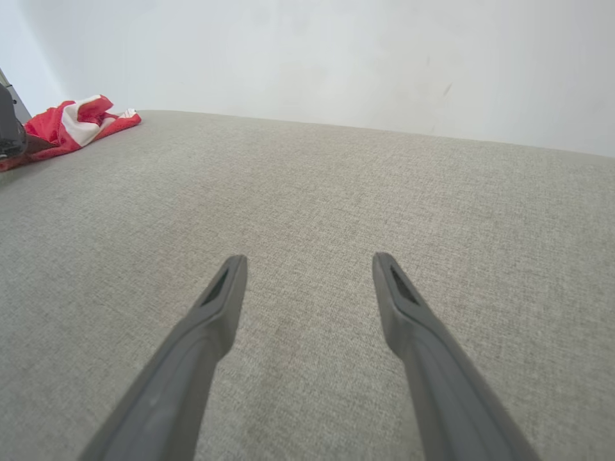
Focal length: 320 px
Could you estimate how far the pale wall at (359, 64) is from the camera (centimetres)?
48.7
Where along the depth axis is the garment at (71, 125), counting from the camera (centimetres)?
35.6
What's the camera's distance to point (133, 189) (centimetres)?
26.3
